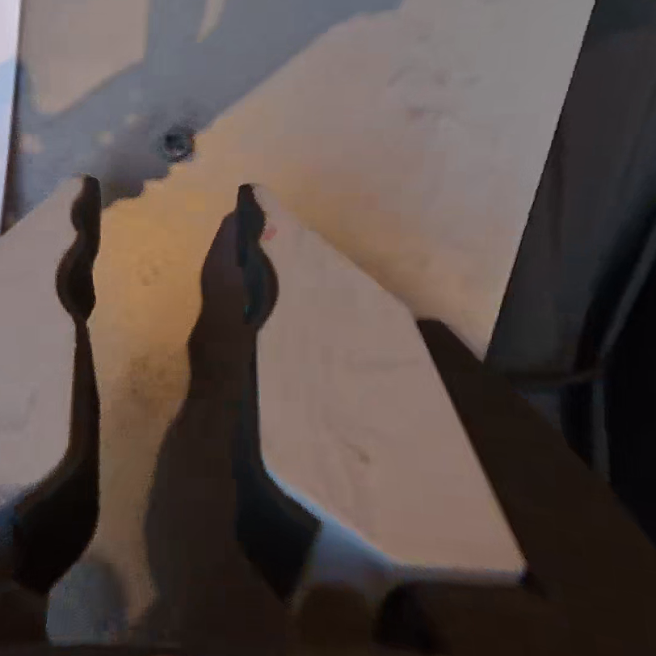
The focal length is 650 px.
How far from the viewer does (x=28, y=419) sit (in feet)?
0.242

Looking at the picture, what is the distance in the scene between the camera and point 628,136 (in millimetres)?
305

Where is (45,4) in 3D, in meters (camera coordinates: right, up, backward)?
(-0.072, 0.084, -0.147)

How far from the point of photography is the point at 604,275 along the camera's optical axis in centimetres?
30.1

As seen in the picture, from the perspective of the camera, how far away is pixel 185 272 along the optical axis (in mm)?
153

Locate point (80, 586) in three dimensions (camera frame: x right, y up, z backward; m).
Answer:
(-0.054, -0.055, -0.139)

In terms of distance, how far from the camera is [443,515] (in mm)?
75

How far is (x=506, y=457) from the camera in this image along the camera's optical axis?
8.3 cm

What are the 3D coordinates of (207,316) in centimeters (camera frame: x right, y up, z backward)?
(-3.0, 0.3, -15.4)

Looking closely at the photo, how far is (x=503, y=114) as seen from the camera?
0.187 meters

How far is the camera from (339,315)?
0.321ft

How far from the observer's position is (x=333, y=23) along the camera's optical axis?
17.4 centimetres
